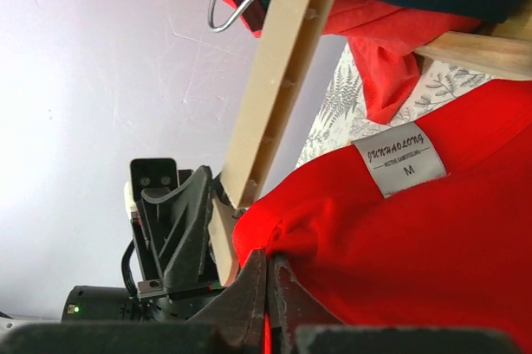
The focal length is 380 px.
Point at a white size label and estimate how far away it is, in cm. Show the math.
Location: (399, 157)
Edges: (368, 169), (434, 145)
Size in the image = √((434 − 368)² + (169 − 145)²) = 70 px
Actual size ≈ 3.0 cm
Depth = focal length × actual size ÷ size in the image = 380 × 3.0 ÷ 70 = 16.3 cm
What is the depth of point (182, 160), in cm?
67.5
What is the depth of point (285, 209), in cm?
15.1
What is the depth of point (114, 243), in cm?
72.7
